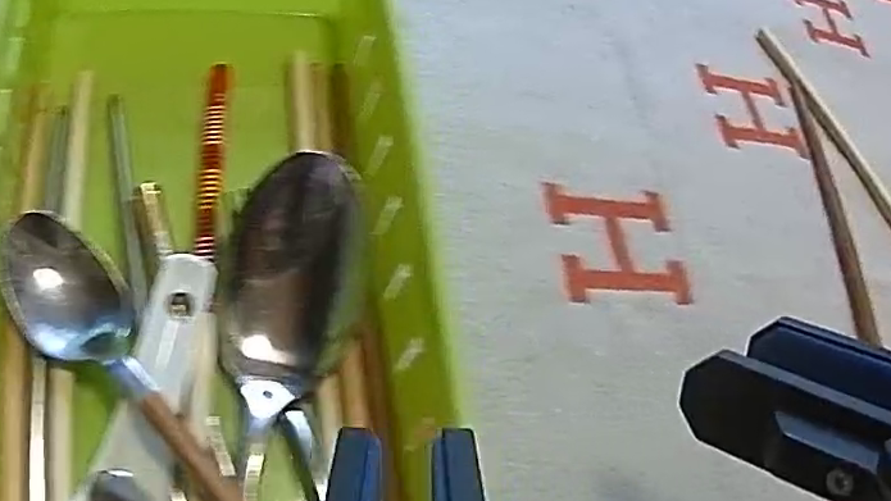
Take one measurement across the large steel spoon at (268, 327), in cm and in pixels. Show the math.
Actual span ≈ 3.3 cm
Endpoints: (219, 326), (353, 330)
Span in pixels = √((353 − 219)² + (330 − 326)²) = 134 px
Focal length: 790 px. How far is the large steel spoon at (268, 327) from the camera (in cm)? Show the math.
Distance from the camera = focal length × actual span ÷ span in pixels = 790 × 3.3 ÷ 134 = 19.5 cm
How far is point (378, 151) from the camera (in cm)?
21.9
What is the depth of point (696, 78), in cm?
31.5
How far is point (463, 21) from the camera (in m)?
0.30
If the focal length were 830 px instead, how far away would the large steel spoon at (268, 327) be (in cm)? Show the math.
Distance from the camera = focal length × actual span ÷ span in pixels = 830 × 3.3 ÷ 134 = 20.4 cm
